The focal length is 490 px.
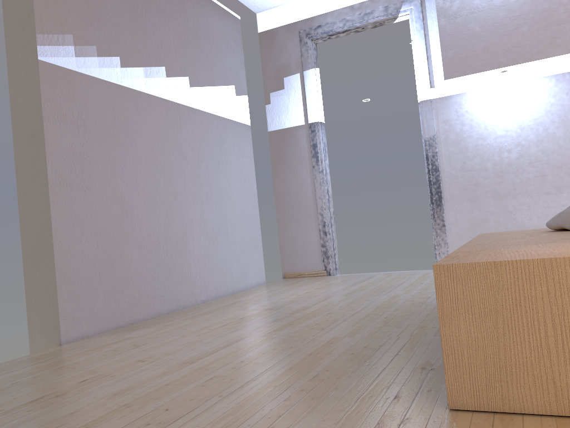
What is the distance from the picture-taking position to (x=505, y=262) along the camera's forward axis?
0.99m

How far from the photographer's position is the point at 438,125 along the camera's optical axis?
377cm

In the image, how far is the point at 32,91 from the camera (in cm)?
230

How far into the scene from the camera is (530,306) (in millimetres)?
969

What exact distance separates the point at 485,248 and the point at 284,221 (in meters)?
3.03

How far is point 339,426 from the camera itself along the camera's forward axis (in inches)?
39.7

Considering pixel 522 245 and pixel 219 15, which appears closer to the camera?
pixel 522 245

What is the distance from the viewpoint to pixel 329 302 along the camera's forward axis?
2686 millimetres

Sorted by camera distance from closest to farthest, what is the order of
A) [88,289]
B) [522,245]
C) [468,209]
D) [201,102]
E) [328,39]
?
[522,245] < [88,289] < [201,102] < [468,209] < [328,39]

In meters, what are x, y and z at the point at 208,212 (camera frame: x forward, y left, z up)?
(3.40, 0.53, 0.01)

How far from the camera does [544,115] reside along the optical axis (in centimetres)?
347

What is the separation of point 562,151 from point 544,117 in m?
0.27

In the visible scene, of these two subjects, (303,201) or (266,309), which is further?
(303,201)

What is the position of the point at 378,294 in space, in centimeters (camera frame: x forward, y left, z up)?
(282, -53, -46)

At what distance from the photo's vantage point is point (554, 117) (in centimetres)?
344

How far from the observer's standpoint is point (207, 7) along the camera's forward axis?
3667mm

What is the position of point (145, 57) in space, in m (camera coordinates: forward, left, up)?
(2.97, 0.84, 0.94)

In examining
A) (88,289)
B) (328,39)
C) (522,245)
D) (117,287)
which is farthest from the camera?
(328,39)

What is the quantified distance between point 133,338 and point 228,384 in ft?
3.28

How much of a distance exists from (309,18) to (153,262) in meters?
2.57

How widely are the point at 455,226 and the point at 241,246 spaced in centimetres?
162

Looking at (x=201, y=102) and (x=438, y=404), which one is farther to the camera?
(x=201, y=102)

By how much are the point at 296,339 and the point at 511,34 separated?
2707 mm
